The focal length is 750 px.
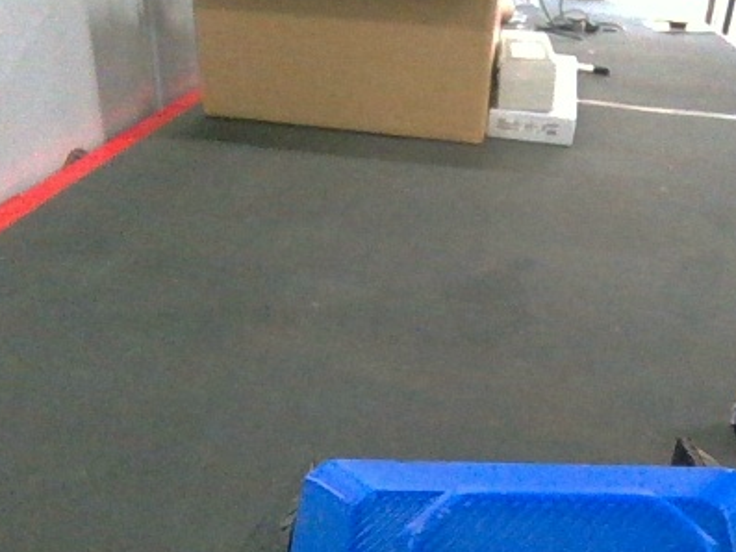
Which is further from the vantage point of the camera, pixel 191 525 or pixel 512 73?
pixel 512 73

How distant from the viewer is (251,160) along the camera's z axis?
1.08m

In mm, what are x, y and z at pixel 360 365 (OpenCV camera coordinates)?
(-6, 76, 628)

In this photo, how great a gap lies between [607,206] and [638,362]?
382 millimetres

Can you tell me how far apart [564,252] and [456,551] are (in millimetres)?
805

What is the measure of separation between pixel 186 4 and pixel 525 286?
908 millimetres

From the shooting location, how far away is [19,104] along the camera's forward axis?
3.156 ft

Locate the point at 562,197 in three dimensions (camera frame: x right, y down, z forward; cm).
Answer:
(26.0, -10.5, 99.4)

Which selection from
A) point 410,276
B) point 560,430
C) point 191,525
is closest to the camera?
point 191,525

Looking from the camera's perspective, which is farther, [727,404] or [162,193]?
[162,193]

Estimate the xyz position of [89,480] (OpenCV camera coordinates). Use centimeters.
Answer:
(-18.3, 13.6, 50.3)

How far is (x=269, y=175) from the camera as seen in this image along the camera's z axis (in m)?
1.03

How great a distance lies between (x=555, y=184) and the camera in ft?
3.40

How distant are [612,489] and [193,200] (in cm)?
91.5

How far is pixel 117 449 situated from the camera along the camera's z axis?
53.3cm

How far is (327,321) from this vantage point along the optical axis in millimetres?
692

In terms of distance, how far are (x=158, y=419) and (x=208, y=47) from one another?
77.5cm

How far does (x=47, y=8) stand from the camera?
3.284 feet

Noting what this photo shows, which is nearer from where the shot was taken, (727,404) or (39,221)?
(727,404)

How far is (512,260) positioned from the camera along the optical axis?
0.82 meters

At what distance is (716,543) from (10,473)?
528mm

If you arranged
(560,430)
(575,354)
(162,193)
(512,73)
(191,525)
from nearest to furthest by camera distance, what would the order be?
(191,525) → (560,430) → (575,354) → (162,193) → (512,73)

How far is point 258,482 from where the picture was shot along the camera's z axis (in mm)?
503
